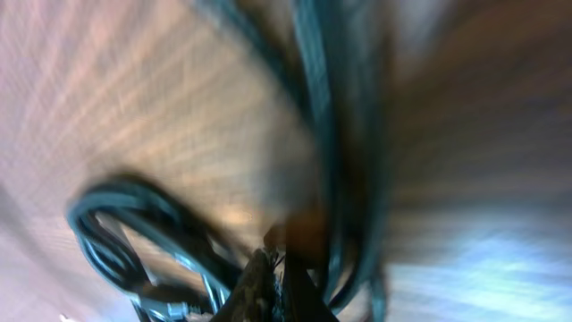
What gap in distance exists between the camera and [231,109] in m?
0.068

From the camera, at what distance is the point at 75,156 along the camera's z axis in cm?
12.5

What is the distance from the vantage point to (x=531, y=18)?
37 millimetres

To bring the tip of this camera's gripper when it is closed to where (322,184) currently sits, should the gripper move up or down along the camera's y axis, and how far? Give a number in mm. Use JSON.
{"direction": "up", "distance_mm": 29}

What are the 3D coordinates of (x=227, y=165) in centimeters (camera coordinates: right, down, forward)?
(-1.5, 0.2, 8.0)

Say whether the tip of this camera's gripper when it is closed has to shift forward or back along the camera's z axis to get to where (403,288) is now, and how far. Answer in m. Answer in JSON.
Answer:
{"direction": "back", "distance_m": 0.017}

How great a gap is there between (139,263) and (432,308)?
148mm

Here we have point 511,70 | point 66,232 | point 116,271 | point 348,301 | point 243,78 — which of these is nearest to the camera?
point 511,70

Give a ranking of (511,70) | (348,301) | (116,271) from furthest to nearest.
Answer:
(116,271) > (348,301) > (511,70)

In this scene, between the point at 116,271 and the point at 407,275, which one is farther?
the point at 116,271

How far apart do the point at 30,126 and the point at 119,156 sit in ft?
0.189

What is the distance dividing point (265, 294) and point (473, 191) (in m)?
0.049

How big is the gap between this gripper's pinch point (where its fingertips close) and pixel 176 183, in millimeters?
45

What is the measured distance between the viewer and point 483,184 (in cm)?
5.2

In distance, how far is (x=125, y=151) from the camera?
102 millimetres

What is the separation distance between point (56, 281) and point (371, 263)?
0.454m

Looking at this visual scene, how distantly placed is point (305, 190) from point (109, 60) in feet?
0.207

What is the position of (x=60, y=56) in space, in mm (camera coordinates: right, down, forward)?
(-68, -31, 87)

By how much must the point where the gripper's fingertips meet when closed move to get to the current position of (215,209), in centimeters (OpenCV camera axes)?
(-2.2, -1.8, 0.2)

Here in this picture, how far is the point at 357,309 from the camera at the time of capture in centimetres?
9.4

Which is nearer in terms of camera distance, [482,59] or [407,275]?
[482,59]

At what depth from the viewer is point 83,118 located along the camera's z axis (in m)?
0.102

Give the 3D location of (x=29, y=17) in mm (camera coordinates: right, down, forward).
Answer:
(-74, -41, 84)

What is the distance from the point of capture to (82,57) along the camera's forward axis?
0.082 meters

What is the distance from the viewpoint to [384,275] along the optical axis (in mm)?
78

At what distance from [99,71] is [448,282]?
4.26 inches

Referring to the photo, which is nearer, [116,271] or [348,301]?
[348,301]
